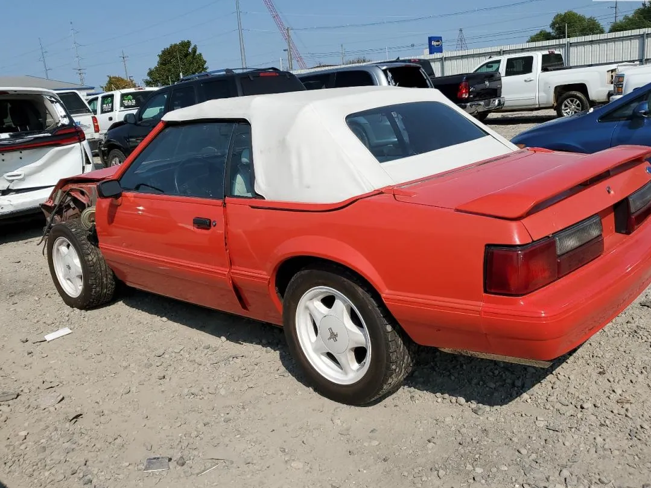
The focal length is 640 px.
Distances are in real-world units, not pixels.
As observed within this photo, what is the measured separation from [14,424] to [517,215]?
114 inches

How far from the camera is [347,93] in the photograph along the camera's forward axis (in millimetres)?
3789

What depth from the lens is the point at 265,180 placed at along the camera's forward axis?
11.2 feet

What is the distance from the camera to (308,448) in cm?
300

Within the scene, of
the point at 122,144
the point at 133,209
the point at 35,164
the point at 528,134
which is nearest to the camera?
the point at 133,209

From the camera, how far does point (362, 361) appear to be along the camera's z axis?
10.8ft

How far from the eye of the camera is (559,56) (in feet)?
58.2

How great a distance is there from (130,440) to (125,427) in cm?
15

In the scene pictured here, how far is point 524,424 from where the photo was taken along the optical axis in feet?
9.77

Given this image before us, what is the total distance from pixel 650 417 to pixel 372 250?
151cm

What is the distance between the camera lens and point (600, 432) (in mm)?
2838

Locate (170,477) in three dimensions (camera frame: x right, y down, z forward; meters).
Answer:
(-0.71, 1.06, 2.91)

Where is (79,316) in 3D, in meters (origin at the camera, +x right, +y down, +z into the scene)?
(-1.95, 0.58, 5.11)

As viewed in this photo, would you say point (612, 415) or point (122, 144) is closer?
point (612, 415)

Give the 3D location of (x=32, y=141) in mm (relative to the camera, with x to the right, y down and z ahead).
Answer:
(-3566, -1249, 7940)

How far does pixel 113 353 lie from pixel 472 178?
2686mm

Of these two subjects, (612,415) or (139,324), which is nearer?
(612,415)

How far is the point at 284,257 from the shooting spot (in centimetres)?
327

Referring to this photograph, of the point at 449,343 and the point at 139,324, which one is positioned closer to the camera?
the point at 449,343

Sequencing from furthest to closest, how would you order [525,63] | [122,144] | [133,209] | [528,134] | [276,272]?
[525,63] → [122,144] → [528,134] → [133,209] → [276,272]

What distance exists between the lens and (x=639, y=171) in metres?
3.32

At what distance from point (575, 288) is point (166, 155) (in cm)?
281

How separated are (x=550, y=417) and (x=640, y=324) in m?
1.22
